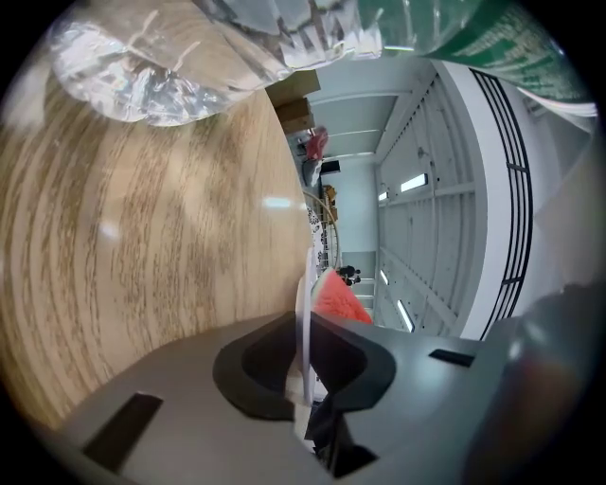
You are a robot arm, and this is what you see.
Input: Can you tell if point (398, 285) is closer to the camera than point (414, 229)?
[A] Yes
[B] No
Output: B
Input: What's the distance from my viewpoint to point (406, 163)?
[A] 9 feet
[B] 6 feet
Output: A
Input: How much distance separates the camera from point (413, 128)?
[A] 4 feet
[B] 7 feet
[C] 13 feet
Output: B
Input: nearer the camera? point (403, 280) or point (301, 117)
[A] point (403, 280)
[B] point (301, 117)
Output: B
